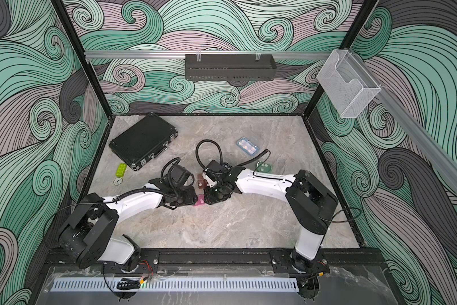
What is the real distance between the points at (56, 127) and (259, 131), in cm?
97.1
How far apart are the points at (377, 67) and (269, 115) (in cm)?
53.4
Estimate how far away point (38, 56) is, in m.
0.73
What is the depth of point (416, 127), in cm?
62.8
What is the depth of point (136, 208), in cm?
53.5
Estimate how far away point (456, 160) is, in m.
0.55
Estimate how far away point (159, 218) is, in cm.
85.7
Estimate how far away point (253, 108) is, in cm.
124.9
